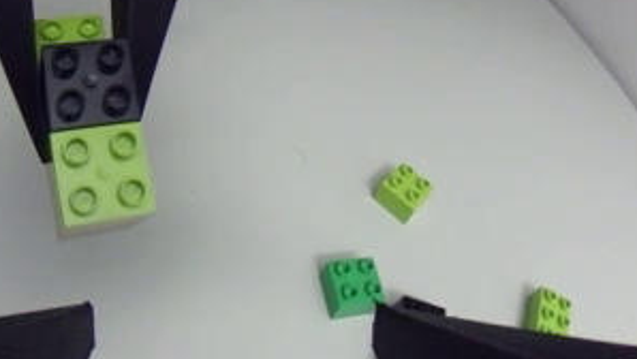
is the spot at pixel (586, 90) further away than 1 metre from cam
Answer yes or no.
no

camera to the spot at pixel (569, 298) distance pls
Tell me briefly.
0.356 metres from the camera.

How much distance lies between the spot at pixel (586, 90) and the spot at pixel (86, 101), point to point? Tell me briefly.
roughly 0.635 metres

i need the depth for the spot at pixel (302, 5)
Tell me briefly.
Approximately 0.508 metres.

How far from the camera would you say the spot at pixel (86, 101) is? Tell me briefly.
Depth: 0.144 metres.

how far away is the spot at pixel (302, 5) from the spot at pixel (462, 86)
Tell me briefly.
approx 0.192 metres

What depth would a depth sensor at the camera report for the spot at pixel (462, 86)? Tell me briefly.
Estimated at 0.491 metres.

